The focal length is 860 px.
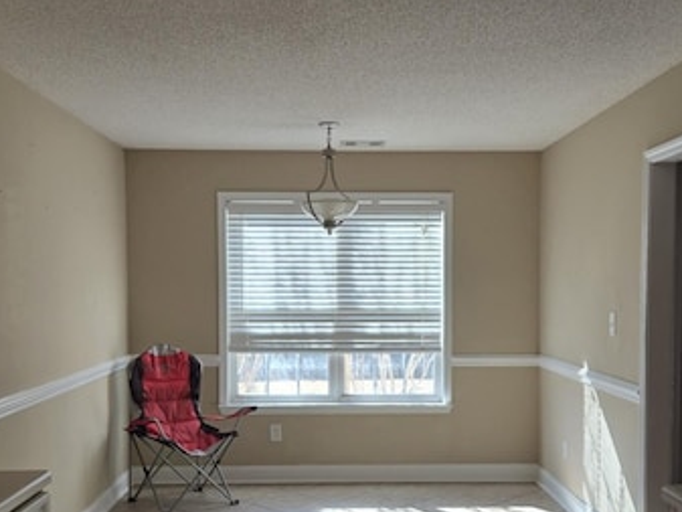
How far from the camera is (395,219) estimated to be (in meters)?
6.25

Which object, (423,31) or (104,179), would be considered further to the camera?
(104,179)

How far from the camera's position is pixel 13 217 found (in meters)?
3.97

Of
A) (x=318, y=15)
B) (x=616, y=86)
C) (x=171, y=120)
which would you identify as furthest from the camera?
(x=171, y=120)

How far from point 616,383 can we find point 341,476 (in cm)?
241

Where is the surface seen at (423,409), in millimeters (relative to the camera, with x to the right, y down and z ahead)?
(605, 1120, 6158)

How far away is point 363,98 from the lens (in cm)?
447

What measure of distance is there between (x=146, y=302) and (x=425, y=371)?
81.8 inches

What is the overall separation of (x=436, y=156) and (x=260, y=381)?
6.76 feet

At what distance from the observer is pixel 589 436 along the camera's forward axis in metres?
4.91

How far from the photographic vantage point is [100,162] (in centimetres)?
554

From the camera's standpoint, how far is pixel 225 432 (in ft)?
18.9

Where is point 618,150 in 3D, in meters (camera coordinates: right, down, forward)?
(1.47, -0.55, 4.58)

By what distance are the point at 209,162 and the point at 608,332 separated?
3049mm

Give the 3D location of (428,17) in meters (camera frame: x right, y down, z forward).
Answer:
(0.31, -0.85, 3.17)

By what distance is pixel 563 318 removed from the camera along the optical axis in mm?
5565

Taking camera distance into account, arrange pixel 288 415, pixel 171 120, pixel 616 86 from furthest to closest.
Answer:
pixel 288 415 → pixel 171 120 → pixel 616 86

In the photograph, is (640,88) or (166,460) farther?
(166,460)

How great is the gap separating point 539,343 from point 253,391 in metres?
2.10

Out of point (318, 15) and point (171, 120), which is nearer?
point (318, 15)

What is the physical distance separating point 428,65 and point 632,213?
1340mm

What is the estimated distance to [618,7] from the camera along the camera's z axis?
3045mm

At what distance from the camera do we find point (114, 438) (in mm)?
5638
